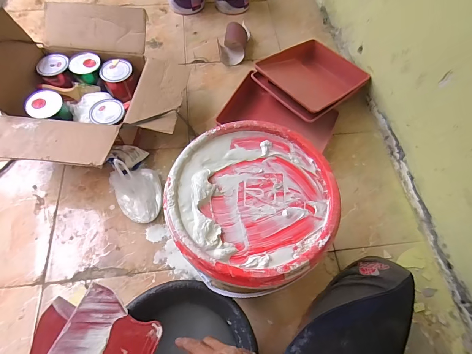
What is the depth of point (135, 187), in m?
0.752
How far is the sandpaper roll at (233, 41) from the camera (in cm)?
119.4
